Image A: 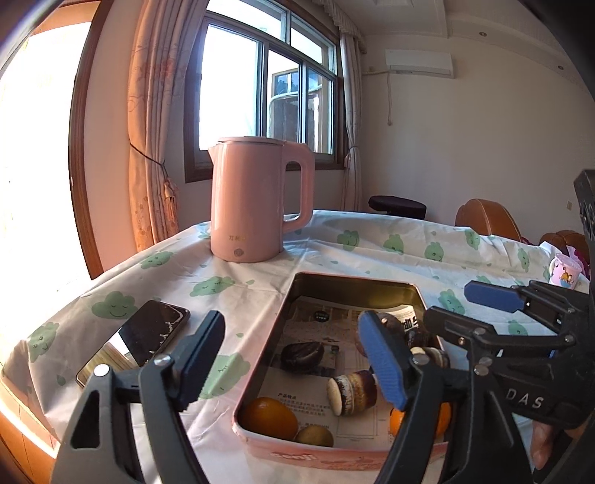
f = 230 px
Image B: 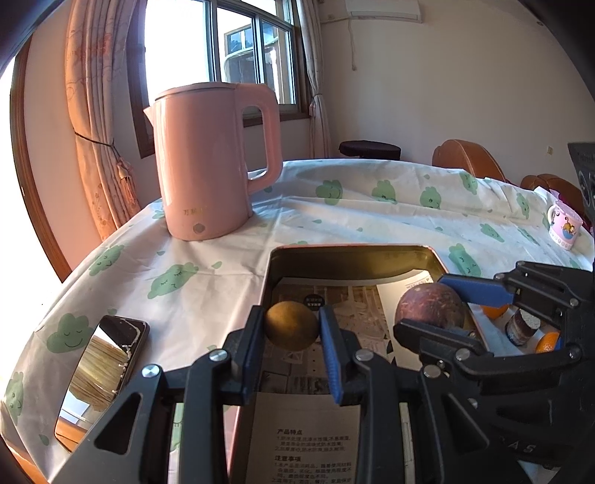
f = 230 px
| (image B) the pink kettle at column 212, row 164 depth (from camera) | 0.264 m. |
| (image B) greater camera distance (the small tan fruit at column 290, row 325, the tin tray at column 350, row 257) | The tin tray. |
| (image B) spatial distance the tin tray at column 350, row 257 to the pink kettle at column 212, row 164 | 0.205 m. |
